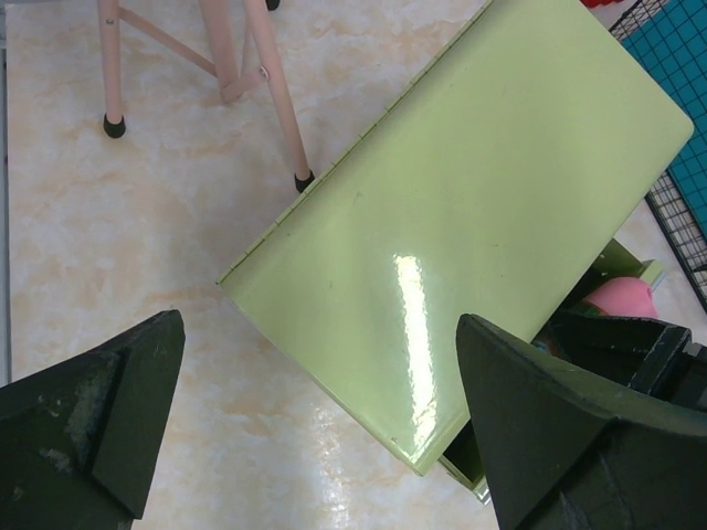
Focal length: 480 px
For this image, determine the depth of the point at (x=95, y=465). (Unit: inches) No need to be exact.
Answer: 3 in.
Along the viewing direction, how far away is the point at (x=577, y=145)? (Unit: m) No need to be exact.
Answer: About 0.29 m from the camera.
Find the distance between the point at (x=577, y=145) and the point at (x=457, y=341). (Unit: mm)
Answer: That's roughly 195 mm.
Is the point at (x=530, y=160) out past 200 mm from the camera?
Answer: yes
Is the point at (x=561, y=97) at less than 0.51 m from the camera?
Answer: yes
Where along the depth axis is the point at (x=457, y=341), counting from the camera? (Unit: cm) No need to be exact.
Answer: Approximately 15 cm.
